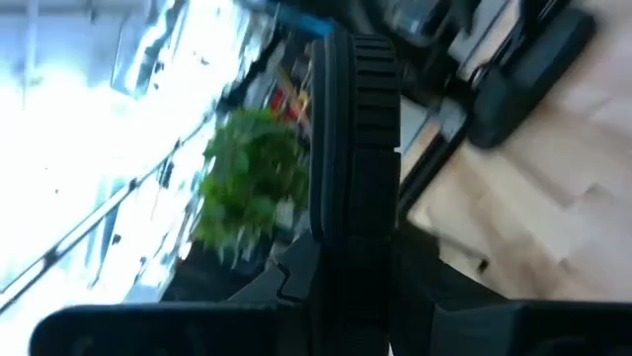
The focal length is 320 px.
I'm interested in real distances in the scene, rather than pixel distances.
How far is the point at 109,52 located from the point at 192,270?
3.24 metres

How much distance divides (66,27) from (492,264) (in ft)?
12.73

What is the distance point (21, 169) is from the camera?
9.279ft

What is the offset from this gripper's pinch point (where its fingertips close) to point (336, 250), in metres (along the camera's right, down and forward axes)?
(-0.005, 0.000, -0.022)

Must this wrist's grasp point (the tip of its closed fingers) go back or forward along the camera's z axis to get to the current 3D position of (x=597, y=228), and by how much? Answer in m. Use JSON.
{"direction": "forward", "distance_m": 0.217}

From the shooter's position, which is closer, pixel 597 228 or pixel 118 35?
pixel 597 228

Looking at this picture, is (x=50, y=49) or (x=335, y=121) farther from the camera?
(x=50, y=49)

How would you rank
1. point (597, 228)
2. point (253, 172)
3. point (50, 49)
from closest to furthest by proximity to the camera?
point (597, 228), point (253, 172), point (50, 49)

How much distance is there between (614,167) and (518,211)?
11.6 cm

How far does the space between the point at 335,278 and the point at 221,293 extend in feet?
17.93

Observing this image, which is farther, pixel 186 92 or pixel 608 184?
pixel 186 92

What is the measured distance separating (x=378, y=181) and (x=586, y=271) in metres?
0.35

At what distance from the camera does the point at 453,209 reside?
1.843ft

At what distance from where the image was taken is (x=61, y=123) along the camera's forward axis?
3.09 m

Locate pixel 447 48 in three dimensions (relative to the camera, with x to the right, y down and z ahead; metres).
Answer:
(0.229, -0.234, 0.565)

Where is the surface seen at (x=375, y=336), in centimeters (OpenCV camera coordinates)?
(1.6, 4.4, 9.0)

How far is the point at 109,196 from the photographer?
3.52 meters

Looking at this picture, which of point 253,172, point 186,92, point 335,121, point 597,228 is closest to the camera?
point 335,121

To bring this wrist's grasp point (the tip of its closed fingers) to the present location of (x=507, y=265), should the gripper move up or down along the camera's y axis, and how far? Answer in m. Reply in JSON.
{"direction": "down", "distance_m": 0.089}

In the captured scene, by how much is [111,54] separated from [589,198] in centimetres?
411.7

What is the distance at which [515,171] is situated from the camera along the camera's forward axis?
46.3 cm

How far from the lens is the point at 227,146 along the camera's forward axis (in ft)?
1.49

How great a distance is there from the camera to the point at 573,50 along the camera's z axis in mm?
440

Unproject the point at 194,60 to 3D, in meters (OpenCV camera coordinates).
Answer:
(-1.456, -1.399, 3.710)

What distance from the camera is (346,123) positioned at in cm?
8.8

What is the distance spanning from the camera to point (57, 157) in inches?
121.76

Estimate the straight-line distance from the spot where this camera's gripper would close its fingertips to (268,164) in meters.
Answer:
0.37
